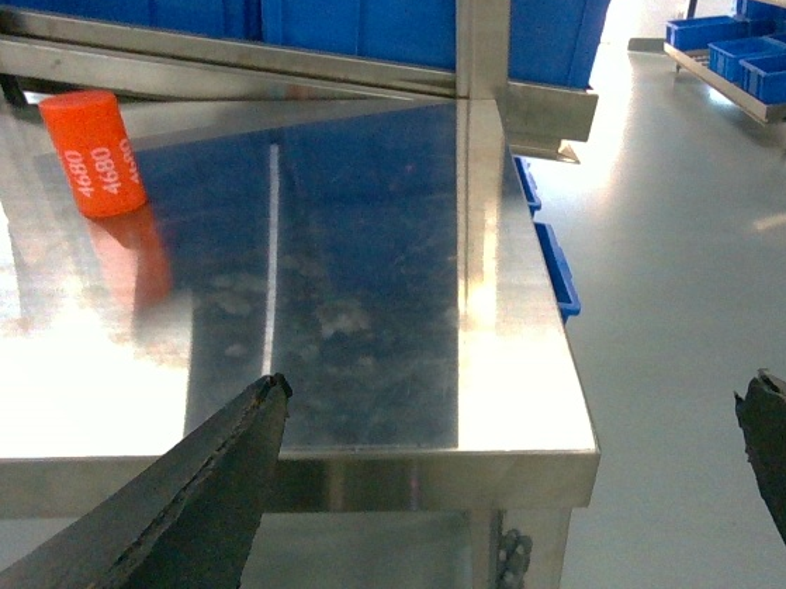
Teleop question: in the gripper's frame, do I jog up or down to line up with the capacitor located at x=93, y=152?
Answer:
It's down in the gripper's frame.
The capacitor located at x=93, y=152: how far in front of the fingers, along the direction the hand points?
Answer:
Estimated 30.7 centimeters.
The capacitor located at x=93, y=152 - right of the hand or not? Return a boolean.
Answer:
False
